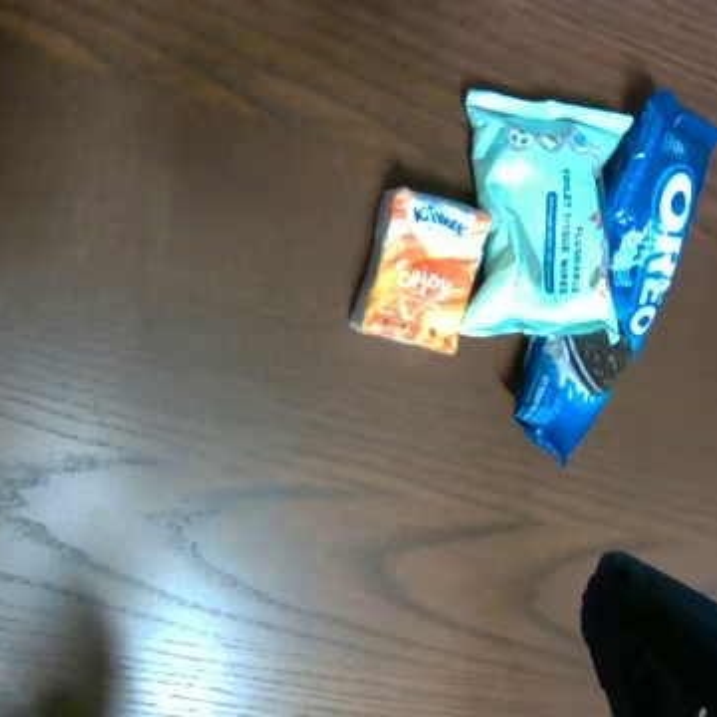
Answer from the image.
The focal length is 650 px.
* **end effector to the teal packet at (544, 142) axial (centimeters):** 25
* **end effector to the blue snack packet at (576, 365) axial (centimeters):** 23
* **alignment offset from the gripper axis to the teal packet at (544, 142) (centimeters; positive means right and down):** [+13, -3]
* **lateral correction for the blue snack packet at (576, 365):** right
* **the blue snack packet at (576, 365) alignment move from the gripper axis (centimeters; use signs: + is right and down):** [+16, +8]
